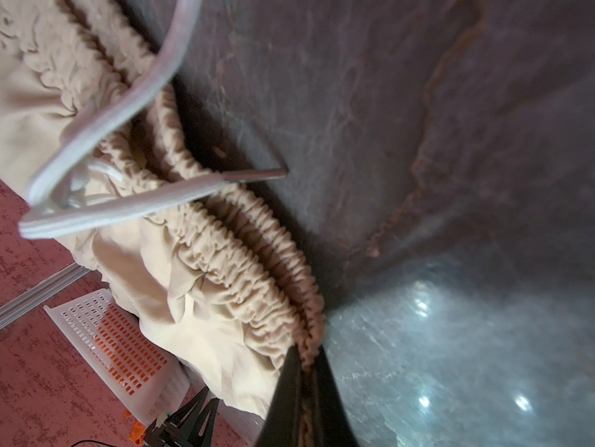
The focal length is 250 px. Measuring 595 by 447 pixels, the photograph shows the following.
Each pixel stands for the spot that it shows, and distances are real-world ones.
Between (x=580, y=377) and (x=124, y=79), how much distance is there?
156 mm

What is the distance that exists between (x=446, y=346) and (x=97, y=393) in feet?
3.110

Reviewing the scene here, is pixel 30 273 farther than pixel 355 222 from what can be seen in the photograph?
Yes

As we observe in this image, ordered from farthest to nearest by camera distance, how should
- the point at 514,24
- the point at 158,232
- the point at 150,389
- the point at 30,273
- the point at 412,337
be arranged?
the point at 30,273, the point at 150,389, the point at 158,232, the point at 412,337, the point at 514,24

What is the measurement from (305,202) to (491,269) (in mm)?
52

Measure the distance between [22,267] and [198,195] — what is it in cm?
89.5

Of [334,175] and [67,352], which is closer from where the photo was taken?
[334,175]

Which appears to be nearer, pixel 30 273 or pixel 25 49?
pixel 25 49

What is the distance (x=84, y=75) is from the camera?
0.295 ft

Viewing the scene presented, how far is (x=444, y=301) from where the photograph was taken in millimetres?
71

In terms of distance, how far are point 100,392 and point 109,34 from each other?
926 mm

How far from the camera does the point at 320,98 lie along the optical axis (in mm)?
61

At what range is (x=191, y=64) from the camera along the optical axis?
78 millimetres

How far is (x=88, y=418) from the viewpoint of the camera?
0.675 m

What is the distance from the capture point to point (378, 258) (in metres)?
0.077

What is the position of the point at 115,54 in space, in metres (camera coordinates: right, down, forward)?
(-0.063, -0.054, 0.087)

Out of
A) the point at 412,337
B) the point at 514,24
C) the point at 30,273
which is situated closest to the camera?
the point at 514,24

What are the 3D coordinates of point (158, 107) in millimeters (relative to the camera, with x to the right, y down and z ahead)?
(-46, -36, 83)

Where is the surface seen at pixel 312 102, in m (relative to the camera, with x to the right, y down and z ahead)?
(0.004, -0.028, 0.062)

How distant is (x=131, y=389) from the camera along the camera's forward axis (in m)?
0.495

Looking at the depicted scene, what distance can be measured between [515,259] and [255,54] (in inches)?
3.02

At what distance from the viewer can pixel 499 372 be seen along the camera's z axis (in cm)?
7.4

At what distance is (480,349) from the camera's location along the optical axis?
0.241 ft
